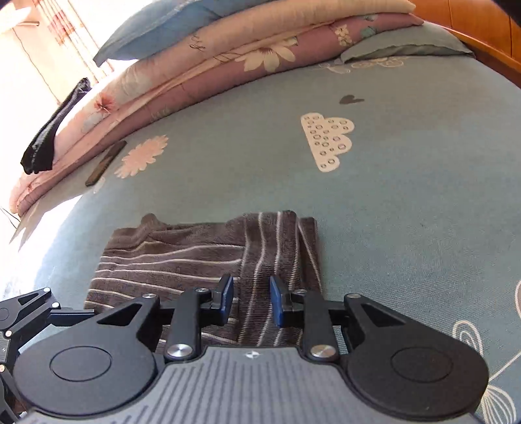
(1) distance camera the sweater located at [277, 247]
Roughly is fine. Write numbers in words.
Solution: Sixteen centimetres
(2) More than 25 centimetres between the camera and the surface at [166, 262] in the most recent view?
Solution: No
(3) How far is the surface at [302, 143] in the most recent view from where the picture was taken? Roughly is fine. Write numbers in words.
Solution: Thirty centimetres
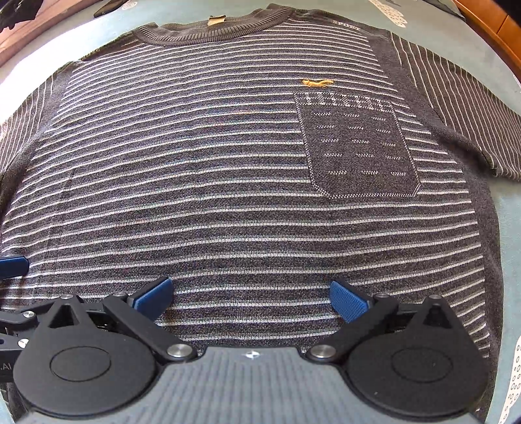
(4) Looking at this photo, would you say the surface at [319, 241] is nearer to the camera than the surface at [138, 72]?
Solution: Yes
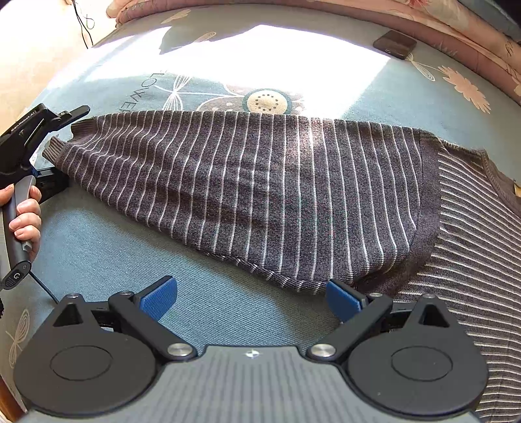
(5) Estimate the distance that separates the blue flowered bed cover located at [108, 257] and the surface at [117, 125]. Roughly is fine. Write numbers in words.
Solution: Nineteen centimetres
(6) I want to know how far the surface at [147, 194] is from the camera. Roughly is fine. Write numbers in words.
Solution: Twenty-four centimetres
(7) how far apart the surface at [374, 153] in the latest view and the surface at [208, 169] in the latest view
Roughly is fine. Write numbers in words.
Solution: Eighteen centimetres
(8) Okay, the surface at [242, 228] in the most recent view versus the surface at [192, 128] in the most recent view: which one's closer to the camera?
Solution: The surface at [242, 228] in the most recent view
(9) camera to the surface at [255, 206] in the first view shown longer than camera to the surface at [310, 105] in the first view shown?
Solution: No
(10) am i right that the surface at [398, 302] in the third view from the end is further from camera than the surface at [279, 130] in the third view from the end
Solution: No
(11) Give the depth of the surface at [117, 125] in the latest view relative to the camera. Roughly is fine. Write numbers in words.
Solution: Twenty-eight centimetres
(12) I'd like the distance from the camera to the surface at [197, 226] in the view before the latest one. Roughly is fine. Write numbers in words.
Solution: Fifteen centimetres
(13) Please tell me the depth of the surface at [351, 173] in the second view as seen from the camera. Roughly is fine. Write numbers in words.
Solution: Sixteen centimetres
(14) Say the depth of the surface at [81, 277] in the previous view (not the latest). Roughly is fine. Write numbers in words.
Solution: Fourteen centimetres
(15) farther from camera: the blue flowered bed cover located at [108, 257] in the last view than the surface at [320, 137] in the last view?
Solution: No
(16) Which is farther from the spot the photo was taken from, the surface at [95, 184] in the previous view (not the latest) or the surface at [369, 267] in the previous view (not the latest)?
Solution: The surface at [95, 184] in the previous view (not the latest)
